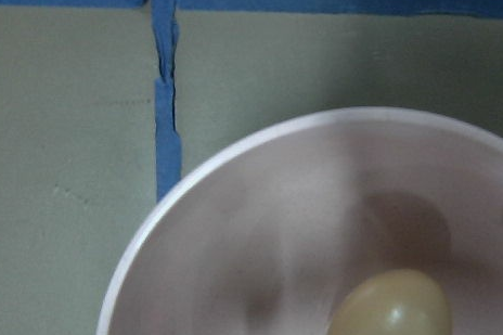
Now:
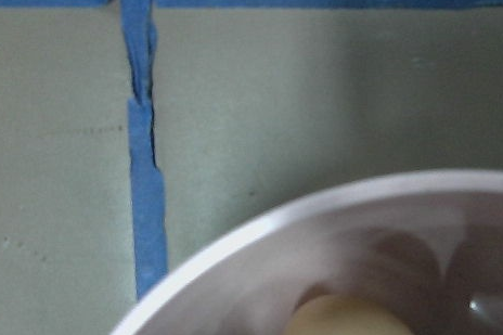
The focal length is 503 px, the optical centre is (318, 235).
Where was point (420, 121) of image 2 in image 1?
[378, 100]
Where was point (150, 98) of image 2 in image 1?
[172, 78]
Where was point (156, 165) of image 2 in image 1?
[175, 130]
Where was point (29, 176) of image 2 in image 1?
[77, 136]
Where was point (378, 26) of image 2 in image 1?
[347, 27]
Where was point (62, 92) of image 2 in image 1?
[104, 72]
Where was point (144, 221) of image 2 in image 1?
[165, 174]
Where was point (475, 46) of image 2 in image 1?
[420, 43]
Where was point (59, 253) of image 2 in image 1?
[98, 197]
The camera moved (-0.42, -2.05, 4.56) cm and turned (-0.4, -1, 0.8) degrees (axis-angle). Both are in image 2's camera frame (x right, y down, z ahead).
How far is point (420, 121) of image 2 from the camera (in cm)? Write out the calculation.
Same point in image 1: (378, 100)
Lens distortion: small
Without the rotation = (378, 100) rotated by (0.4, 1, -0.8) degrees = (385, 95)
Parallax in x = 385 - 420 = -35 px
Pixels from centre = 385 - 318 = 67 px
Depth = (focal length * move right - pixels from centre * move ahead) / parallax = (503 * (-0.42) - 67 * 4.56) / (-35) = (-211.26 - 305.52) / (-35) = -516.78 / (-35) = 14.8 cm
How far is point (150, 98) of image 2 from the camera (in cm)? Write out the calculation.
Same point in image 1: (172, 78)
Lens distortion: small
Without the rotation = (172, 78) rotated by (0.4, 1, -0.8) degrees = (179, 77)
Parallax in x = 179 - 150 = 29 px
Pixels from centre = 179 - 318 = -139 px
Depth = (focal length * move right - pixels from centre * move ahead) / parallax = (503 * (-0.42) - (-139) * 4.56) / 29 = (-211.26 - (-633.84)) / 29 = 422.58 / 29 = 14.6 cm
